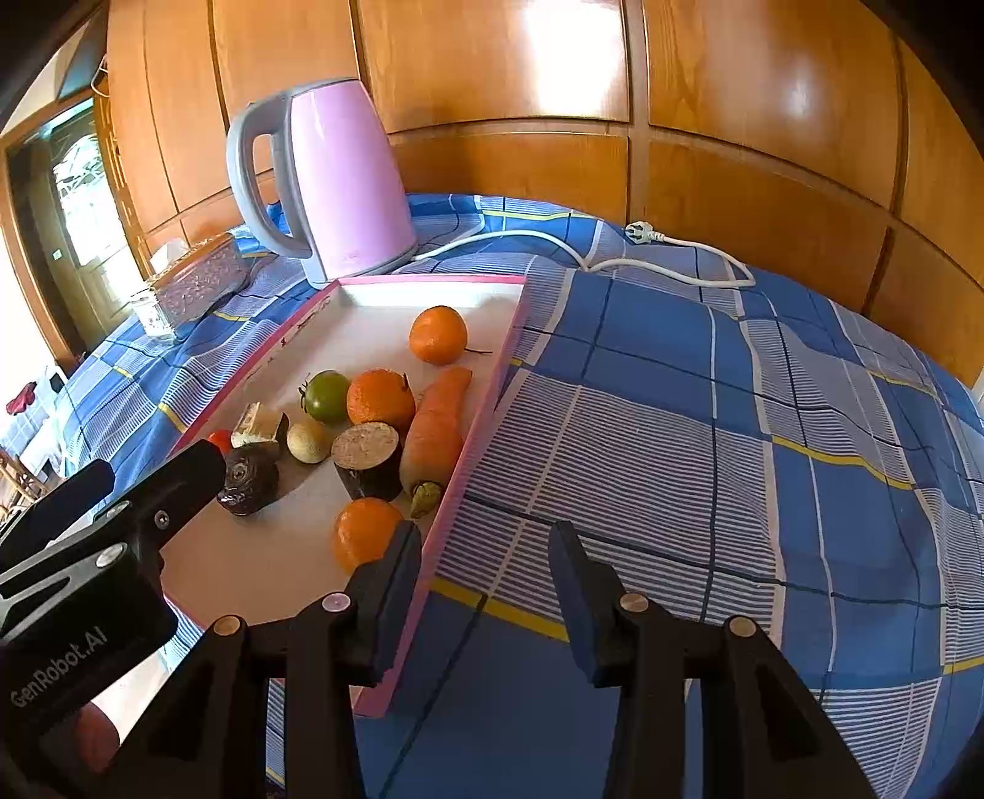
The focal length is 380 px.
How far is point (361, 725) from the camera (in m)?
0.11
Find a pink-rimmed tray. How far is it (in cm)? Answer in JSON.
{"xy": [268, 564], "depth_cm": 16.1}
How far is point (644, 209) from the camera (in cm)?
40.0
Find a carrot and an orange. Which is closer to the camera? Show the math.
Carrot: pixel (432, 447), depth ≈ 17.0 cm
Orange: pixel (367, 522), depth ≈ 14.4 cm
Compare the depths: 14.4 < 17.0
Answer: orange
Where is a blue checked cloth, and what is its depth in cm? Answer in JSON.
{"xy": [760, 453], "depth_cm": 19.1}
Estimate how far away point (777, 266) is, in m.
0.36
